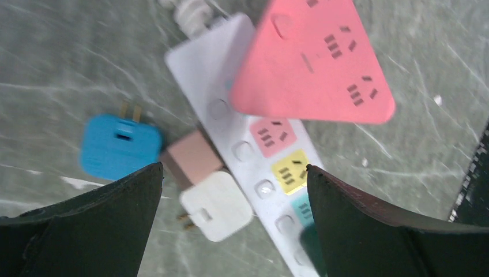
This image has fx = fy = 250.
**If the gripper ignored the item closer to the image's top edge, which of the blue folding extension socket or the pink power strip would it pick?**
the blue folding extension socket

**If some code reports x(the pink power strip) < x(the blue folding extension socket) for this photo, which way across the image, left or right, does its x-axis run?**
left

**Would moving the gripper leftward in the image take it from the blue folding extension socket toward the pink power strip?**
no

**If a level laser beam moves downward across the image from its top, which of the blue folding extension socket or the pink power strip does it cross first?**
the pink power strip

